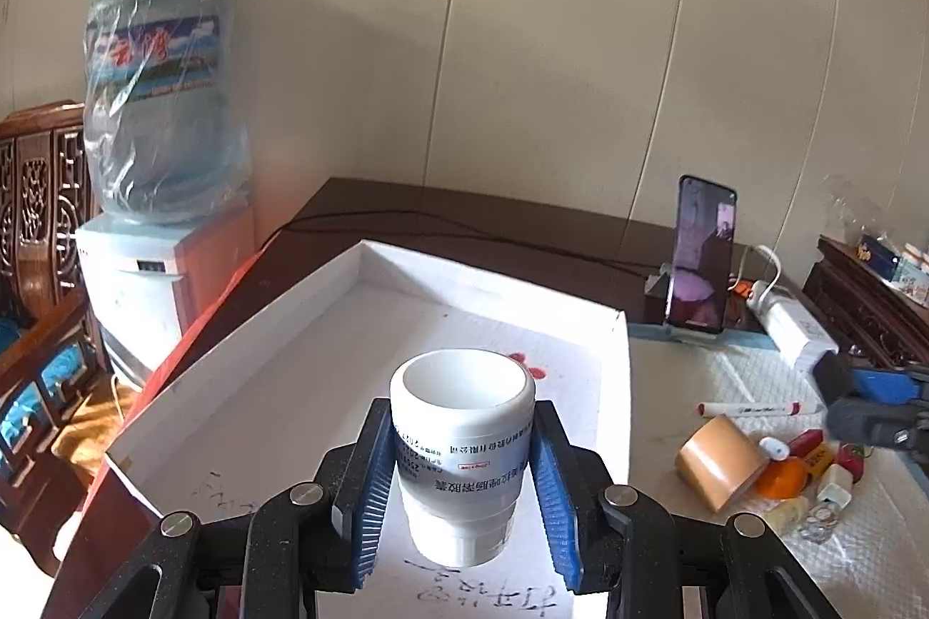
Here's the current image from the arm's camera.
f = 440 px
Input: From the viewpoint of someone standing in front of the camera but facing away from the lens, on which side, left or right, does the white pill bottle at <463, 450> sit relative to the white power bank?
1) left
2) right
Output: 1)
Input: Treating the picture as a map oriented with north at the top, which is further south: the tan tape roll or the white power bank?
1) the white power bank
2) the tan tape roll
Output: 2)
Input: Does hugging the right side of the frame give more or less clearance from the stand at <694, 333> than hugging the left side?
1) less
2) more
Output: 1)
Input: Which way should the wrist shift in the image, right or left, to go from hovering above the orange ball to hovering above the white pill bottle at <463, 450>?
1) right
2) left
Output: 2)
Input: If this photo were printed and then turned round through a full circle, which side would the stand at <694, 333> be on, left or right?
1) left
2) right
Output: 2)
